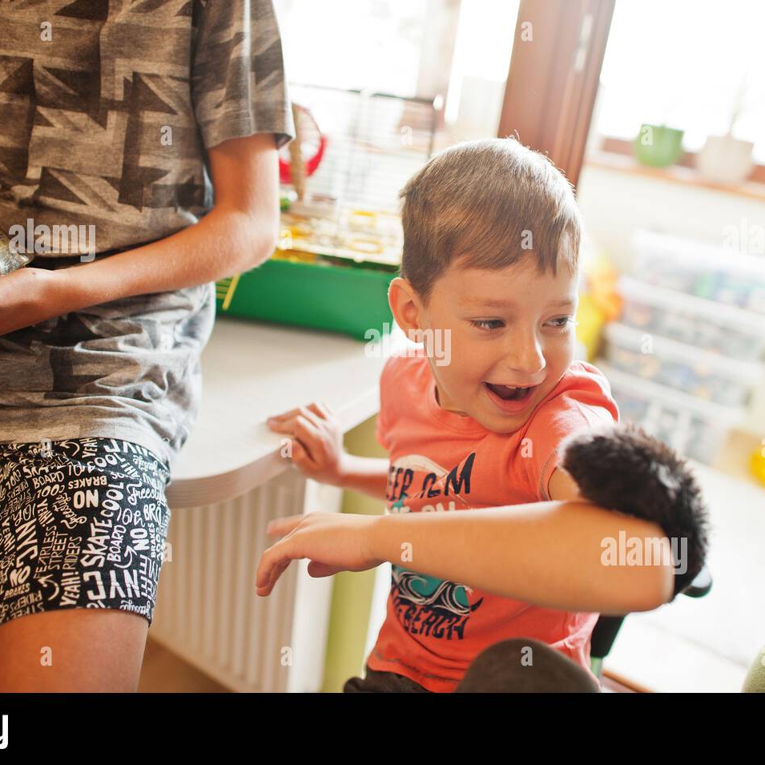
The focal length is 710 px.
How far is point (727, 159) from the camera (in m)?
2.537
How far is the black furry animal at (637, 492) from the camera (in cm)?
52.6
